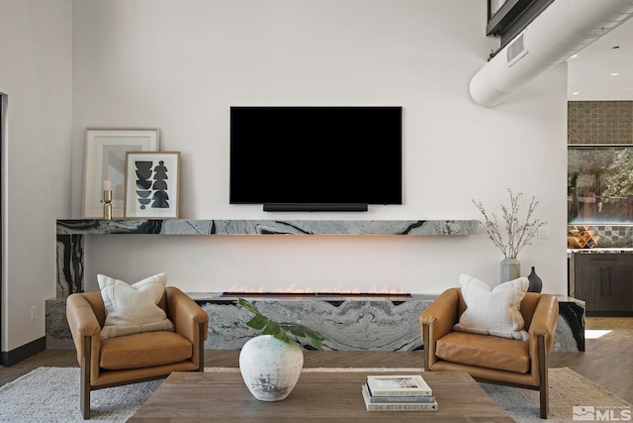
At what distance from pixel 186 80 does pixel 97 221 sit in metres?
1.61

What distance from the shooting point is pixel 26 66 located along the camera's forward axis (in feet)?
15.2

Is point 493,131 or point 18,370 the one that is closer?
point 18,370

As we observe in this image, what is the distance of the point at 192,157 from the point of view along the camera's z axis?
5.33 meters

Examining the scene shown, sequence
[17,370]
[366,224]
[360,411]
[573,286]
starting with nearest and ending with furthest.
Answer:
1. [360,411]
2. [17,370]
3. [366,224]
4. [573,286]

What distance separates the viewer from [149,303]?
372cm

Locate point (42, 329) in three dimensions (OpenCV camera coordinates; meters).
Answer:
(-2.47, 1.06, 4.82)

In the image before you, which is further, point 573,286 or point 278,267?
point 573,286

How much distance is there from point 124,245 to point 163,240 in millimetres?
396

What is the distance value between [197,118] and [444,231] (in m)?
2.65

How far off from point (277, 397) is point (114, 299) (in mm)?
1710

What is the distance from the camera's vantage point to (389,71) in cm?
530

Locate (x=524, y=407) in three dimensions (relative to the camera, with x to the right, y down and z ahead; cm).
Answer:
(131, 123, 337)

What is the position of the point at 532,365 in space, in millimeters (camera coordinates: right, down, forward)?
(1294, 918, 3207)

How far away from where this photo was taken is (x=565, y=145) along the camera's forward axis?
5246 mm

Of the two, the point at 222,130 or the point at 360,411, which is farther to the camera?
the point at 222,130

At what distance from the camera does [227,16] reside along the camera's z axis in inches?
209

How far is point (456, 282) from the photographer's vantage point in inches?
208

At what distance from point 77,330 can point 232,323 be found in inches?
72.0

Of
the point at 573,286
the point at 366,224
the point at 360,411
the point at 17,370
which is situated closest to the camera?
the point at 360,411

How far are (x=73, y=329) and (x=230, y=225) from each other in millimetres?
1999

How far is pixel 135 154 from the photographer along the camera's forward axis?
17.4ft

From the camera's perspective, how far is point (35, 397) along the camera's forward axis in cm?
353
